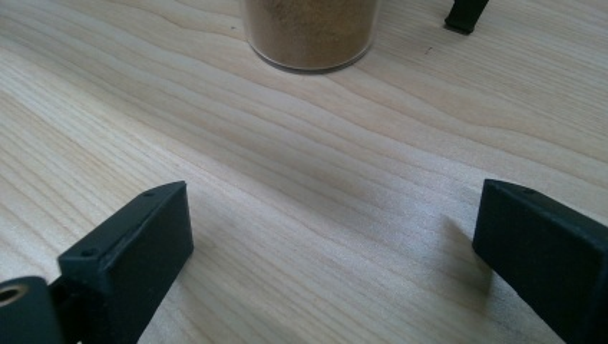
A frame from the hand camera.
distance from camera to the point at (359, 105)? It's 4.2 in away.
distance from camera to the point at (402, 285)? It's 3.1 in away.
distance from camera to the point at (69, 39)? It's 4.9 in away.
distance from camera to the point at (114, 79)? It's 4.5 in away.
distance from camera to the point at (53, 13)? It's 5.2 in away.
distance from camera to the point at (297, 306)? It's 3.1 in away.
